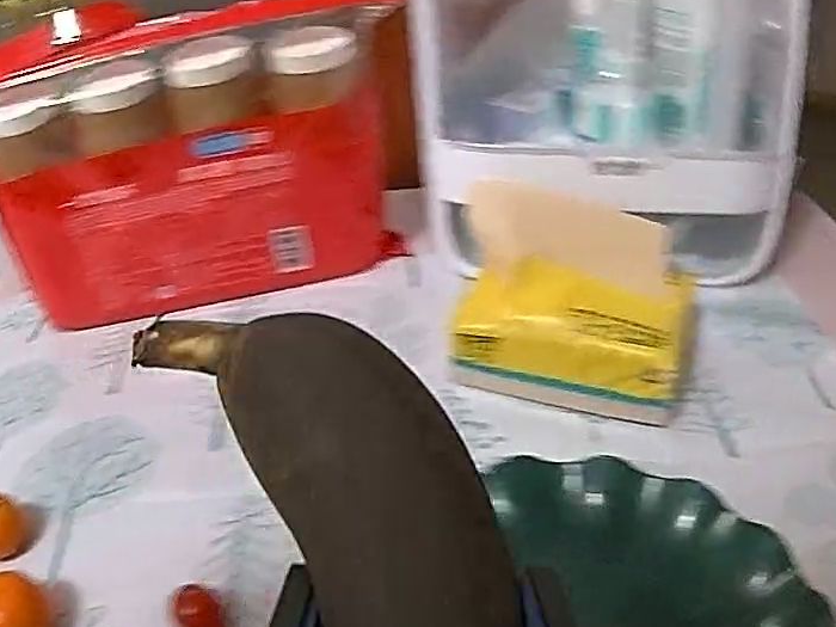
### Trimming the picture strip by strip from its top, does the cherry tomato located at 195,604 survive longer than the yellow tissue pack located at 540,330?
Yes

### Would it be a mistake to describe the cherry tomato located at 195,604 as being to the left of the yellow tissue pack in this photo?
No

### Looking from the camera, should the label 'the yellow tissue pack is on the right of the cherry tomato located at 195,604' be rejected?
No

